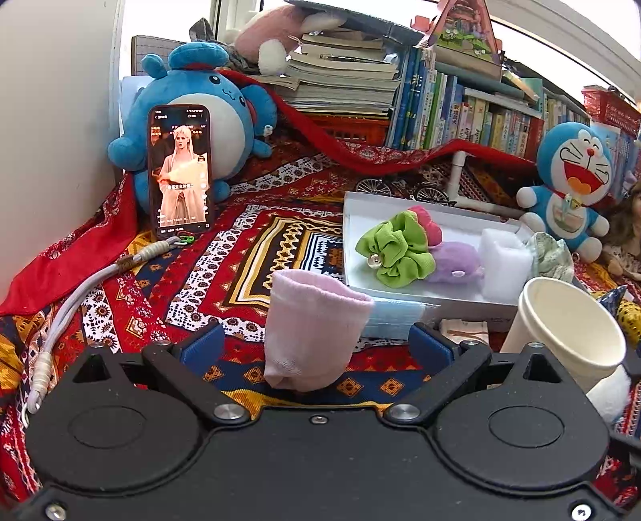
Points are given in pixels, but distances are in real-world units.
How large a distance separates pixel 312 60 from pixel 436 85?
24.2 cm

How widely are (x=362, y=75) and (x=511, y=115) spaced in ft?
1.14

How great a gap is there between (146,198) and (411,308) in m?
0.33

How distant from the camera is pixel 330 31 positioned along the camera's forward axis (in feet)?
1.48

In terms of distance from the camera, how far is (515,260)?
0.817ft

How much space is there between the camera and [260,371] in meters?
0.18

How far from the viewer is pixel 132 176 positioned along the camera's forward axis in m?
0.34

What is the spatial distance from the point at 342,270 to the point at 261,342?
0.12 metres

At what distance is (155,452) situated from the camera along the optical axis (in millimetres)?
42

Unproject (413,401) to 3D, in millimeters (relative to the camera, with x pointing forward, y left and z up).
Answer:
(62, -22, -35)

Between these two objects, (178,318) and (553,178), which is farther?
(553,178)

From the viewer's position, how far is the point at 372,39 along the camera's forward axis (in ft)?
1.44

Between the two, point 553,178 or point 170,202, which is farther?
point 553,178

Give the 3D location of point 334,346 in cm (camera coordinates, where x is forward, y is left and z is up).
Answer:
(16.2, -0.9, -5.2)

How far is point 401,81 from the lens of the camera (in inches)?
18.41

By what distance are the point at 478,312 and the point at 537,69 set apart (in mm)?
830

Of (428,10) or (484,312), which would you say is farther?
(428,10)

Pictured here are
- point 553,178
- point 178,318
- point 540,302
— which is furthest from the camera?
point 553,178

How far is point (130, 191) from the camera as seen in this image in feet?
1.08

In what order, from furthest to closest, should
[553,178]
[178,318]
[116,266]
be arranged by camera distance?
1. [553,178]
2. [116,266]
3. [178,318]

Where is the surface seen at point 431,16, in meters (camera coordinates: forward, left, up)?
(0.482, -0.256, 0.536)

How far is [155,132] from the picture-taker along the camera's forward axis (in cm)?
29.8

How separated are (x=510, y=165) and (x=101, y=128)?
69.0 cm
